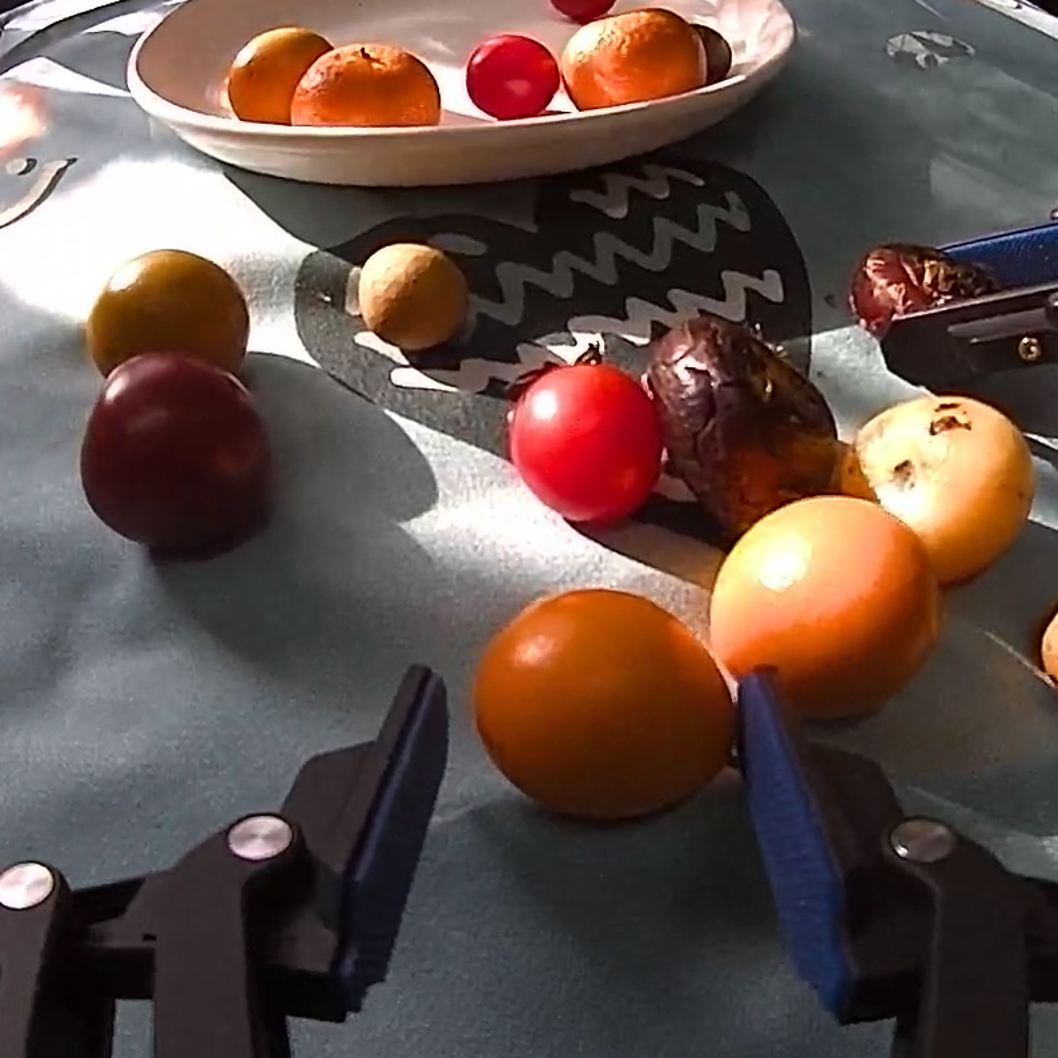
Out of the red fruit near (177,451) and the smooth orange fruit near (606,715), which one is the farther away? red fruit
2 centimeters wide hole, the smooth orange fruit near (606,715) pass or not No
